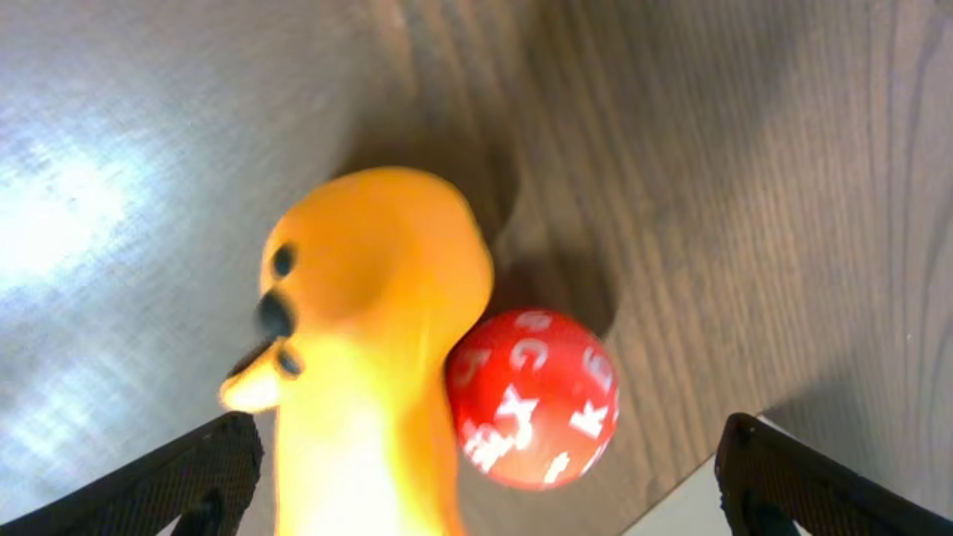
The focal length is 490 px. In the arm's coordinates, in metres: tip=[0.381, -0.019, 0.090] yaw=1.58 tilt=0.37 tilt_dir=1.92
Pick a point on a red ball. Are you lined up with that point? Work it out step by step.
Red ball: pixel (530, 374)
Going straight down, the gripper lands at: (422, 343)
Offset right in the picture ≈ 0.038 m
Offset up in the picture ≈ -0.021 m
Picture right, in the arm's axes = (cos(yaw), sin(yaw)) = (cos(1.58), sin(1.58)) = (-0.009, 1.000)
Picture up, in the arm's axes = (-sin(yaw), cos(yaw)) = (-1.000, -0.009)
Move = offset right × picture right + offset up × picture up = 0.038 × (-0.009, 1.000) + (-0.021) × (-1.000, -0.009) = (0.021, 0.038) m
Goal = tip + move = (0.381, -0.019) + (0.021, 0.038) = (0.402, 0.019) m
Length of the move = √(0.021² + 0.038²) = 0.043 m
Lined up (within 0.02 m)? 0.043 ≥ 0.02, so no
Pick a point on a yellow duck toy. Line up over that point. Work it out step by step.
Yellow duck toy: pixel (378, 265)
Going straight down, the gripper lands at: (422, 343)
Offset right in the picture ≈ -0.010 m
Offset up in the picture ≈ 0.022 m
Picture right, in the arm's axes = (cos(yaw), sin(yaw)) = (cos(1.58), sin(1.58)) = (-0.009, 1.000)
Picture up, in the arm's axes = (-sin(yaw), cos(yaw)) = (-1.000, -0.009)
Move = offset right × picture right + offset up × picture up = -0.010 × (-0.009, 1.000) + 0.022 × (-1.000, -0.009) = (-0.022, -0.010) m
Goal = tip + move = (0.381, -0.019) + (-0.022, -0.010) = (0.359, -0.029) m
Length of the move = √((-0.022)² + (-0.010)²) = 0.024 m
Lined up before the move (within 0.02 m)? 0.024 ≥ 0.02, so no
